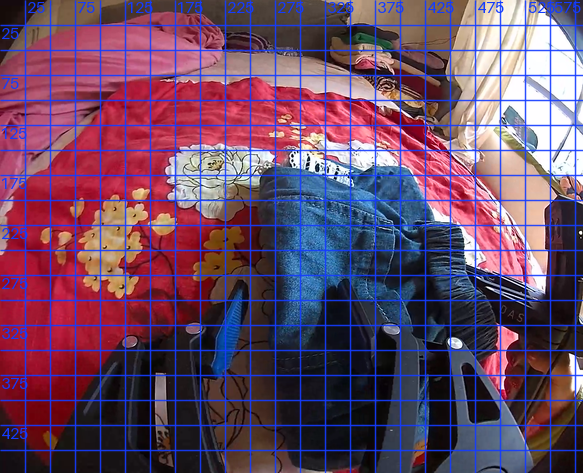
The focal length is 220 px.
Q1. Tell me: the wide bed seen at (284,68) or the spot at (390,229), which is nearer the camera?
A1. The spot at (390,229)

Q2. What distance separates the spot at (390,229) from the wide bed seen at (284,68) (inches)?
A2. 37.7 in

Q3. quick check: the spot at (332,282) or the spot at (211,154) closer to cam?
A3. The spot at (332,282)

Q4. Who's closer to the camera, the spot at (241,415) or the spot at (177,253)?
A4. The spot at (241,415)

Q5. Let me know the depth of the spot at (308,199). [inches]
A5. 5.3 in

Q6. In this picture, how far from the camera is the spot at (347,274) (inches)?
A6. 4.6 in

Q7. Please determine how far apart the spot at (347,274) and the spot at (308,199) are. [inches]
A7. 1.9 in

